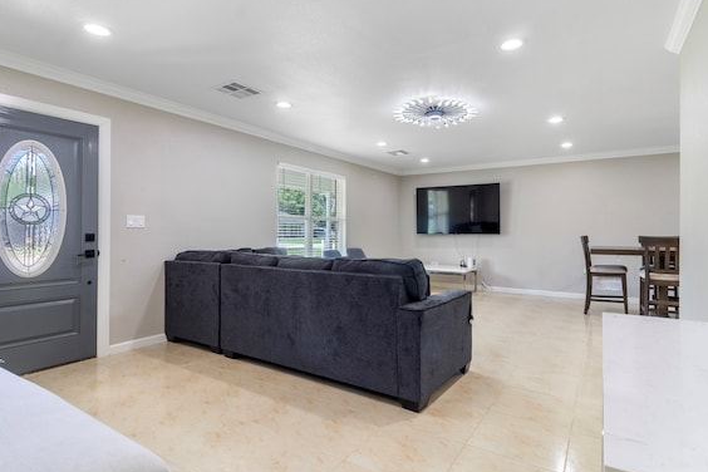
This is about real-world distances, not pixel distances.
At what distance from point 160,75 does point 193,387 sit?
2.57 metres

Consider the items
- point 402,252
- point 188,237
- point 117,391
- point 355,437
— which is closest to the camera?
point 355,437

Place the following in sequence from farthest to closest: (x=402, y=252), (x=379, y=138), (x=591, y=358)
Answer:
(x=402, y=252), (x=379, y=138), (x=591, y=358)

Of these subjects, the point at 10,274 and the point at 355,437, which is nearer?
the point at 355,437

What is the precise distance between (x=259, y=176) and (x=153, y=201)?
1.45 metres

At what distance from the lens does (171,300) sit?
12.6 feet

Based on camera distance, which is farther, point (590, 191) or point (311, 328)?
point (590, 191)

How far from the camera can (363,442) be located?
2.01 m

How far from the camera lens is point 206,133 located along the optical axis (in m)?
4.35

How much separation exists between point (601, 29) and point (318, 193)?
430cm

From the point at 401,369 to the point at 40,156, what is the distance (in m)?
3.24

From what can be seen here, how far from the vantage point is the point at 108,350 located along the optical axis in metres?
3.47

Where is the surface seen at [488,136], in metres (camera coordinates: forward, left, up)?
(5.14, -1.84, 1.36)

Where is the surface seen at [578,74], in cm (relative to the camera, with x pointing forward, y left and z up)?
(315, -187, 135)

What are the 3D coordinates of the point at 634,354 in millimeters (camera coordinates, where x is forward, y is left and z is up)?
(951, -719, -304)

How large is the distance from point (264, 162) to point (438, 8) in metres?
3.28

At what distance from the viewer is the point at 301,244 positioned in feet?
19.1

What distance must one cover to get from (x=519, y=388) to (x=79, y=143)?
4061 mm

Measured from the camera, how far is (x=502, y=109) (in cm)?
406

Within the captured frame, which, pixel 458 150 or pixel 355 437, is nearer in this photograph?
pixel 355 437

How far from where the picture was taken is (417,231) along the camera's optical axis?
25.5 feet

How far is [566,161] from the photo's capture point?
6318mm

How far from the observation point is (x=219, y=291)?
11.3 feet
